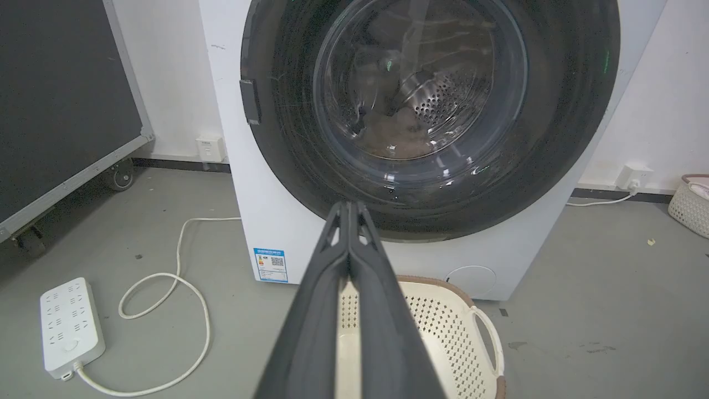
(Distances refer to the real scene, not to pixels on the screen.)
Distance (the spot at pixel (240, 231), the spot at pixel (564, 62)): 33.8 inches
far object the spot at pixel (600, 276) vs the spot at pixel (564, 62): the spot at pixel (600, 276)
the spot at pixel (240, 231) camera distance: 33.5 inches
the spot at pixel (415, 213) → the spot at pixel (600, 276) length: 27.4 inches
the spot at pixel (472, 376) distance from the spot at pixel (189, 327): 22.9 inches
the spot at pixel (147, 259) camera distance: 29.3 inches
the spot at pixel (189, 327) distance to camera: 23.1 inches
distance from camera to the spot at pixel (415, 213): 18.2 inches
